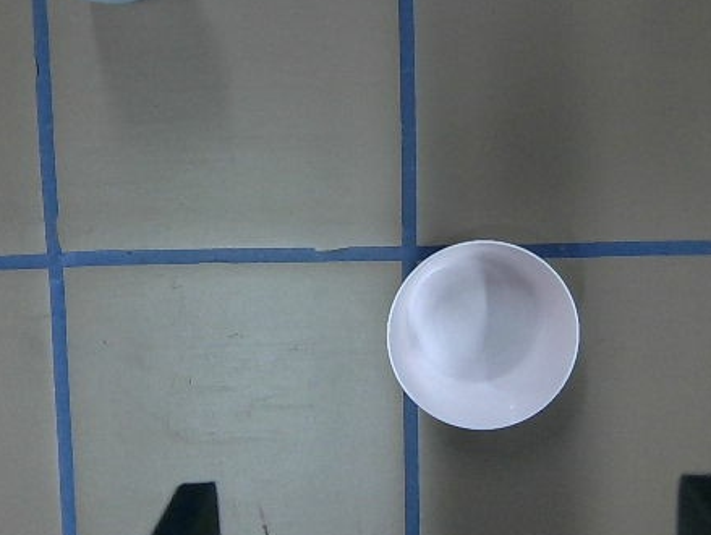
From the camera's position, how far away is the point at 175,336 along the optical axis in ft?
1.71

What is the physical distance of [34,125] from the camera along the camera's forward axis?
50.3 cm

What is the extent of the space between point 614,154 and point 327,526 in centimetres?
32.1

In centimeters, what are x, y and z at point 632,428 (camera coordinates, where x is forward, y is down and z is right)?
(51.5, 11.0, 19.0)

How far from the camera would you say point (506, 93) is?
486 mm

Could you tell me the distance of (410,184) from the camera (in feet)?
1.63

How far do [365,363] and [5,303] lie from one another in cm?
24.8

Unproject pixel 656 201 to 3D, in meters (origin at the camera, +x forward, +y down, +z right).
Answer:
(0.491, -0.044, 0.201)

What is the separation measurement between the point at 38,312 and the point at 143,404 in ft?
0.31

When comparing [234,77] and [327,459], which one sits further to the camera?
[327,459]

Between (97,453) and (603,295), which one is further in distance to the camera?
(97,453)

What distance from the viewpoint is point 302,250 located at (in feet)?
1.66

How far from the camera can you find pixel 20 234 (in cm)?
51.4

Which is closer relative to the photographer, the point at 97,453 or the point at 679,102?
the point at 679,102

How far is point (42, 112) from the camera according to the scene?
0.50 meters

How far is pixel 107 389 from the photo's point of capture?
52.8cm

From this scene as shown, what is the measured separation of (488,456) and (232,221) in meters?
0.24

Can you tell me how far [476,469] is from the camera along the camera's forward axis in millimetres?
524

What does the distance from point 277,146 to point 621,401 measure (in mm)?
290

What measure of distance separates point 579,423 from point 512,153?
191 mm

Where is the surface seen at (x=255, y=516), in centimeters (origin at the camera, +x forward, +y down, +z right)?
(53.7, 17.3, -6.9)
